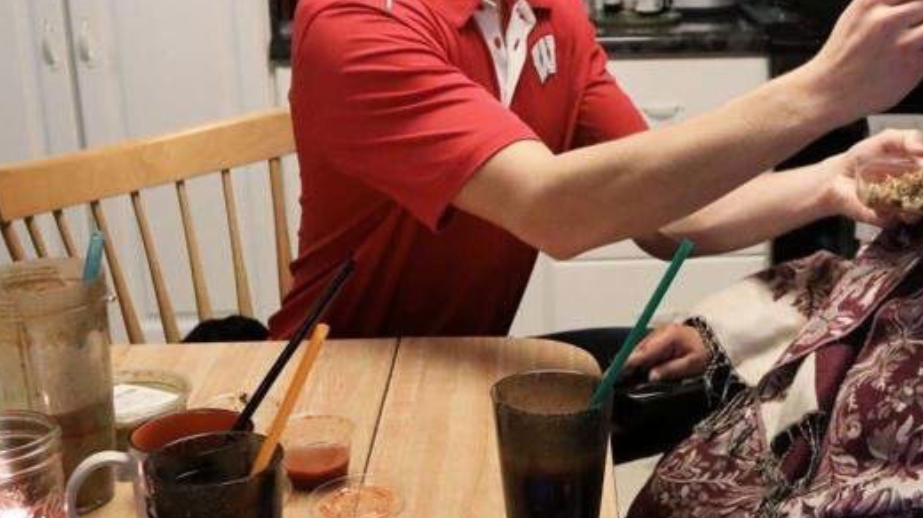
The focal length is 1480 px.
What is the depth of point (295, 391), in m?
1.000
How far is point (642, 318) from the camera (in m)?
1.121
